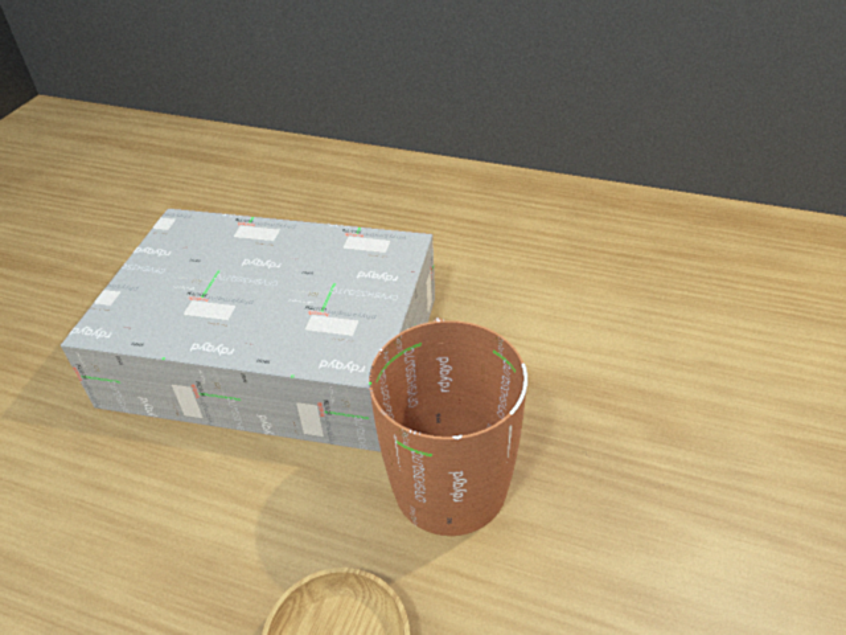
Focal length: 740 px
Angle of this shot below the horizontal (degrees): 44
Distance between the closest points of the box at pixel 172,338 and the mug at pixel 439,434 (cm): 0.7
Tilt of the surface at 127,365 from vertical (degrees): 0
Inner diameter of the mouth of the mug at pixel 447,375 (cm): 9.7
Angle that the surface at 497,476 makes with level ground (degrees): 86
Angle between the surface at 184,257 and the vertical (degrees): 90
